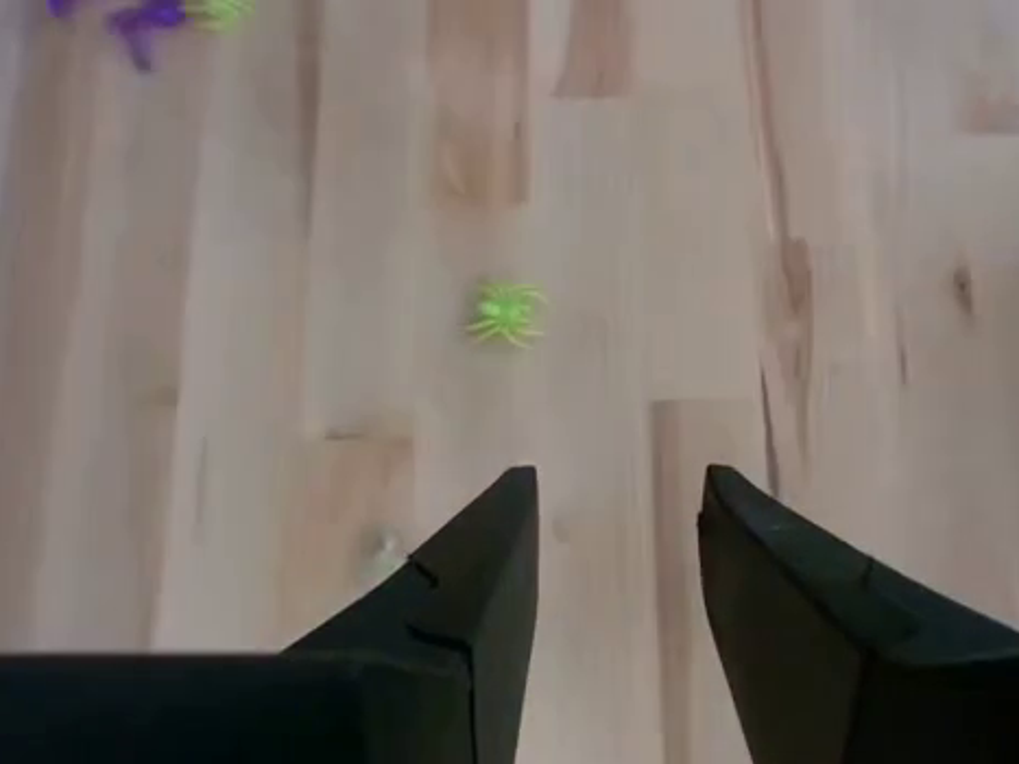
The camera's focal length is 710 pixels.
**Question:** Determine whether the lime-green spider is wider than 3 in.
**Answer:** no

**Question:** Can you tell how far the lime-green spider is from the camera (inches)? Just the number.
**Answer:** 10.7

